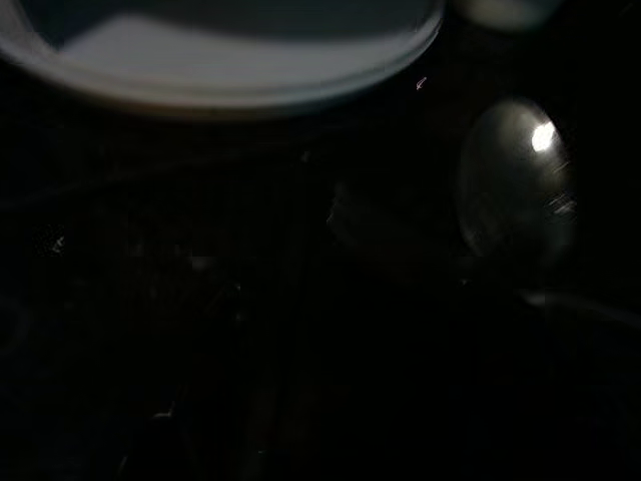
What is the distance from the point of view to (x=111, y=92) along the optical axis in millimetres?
143

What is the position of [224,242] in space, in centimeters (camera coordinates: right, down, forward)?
(-3.3, 0.2, 13.5)

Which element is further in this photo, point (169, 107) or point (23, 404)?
point (169, 107)

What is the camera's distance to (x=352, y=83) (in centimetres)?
16.2

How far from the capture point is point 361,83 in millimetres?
164

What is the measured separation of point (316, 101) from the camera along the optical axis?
15.8cm

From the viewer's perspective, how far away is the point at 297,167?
15.6cm

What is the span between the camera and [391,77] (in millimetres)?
177

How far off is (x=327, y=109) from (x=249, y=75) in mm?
34

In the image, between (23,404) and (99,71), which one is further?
(99,71)

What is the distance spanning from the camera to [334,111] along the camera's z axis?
17.2cm

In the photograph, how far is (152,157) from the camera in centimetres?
15.0

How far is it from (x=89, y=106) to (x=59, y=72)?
15 millimetres

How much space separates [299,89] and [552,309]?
113mm

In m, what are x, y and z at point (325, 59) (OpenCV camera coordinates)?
(0.001, -0.073, 0.166)

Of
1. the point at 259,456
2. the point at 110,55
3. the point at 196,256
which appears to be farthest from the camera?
the point at 110,55

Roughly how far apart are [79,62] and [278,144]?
0.077m

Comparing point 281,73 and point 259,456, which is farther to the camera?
point 281,73

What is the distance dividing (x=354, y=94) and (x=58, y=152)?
0.115 m

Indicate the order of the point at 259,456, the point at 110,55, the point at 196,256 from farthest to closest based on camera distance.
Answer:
1. the point at 110,55
2. the point at 196,256
3. the point at 259,456

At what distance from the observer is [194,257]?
0.116 meters

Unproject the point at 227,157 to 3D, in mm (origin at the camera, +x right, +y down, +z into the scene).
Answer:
(-36, -30, 154)
